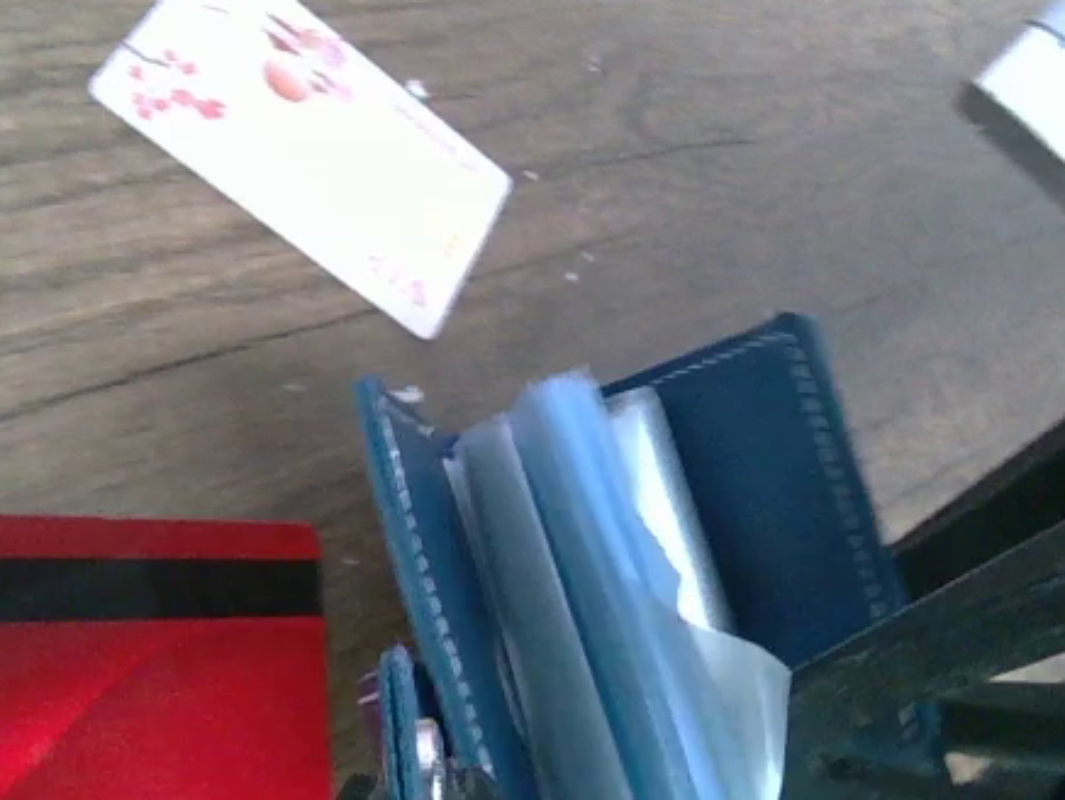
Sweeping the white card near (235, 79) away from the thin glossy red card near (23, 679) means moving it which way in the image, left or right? right
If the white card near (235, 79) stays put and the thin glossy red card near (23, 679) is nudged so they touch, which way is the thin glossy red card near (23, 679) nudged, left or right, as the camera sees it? right
